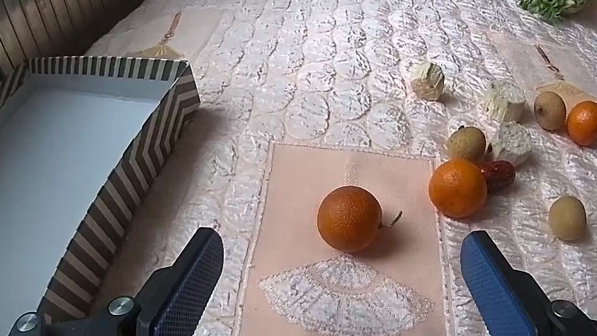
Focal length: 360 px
Q: To slide the orange seen at column 457, row 183 away from the brown round fruit seen at column 350, row 212, which way should I push it, right or left, from the camera's view?
A: right
Q: If the camera rolled a half turn around its lens axis, which side of the image would the orange seen at column 457, row 183 be on, left or right?
A: left
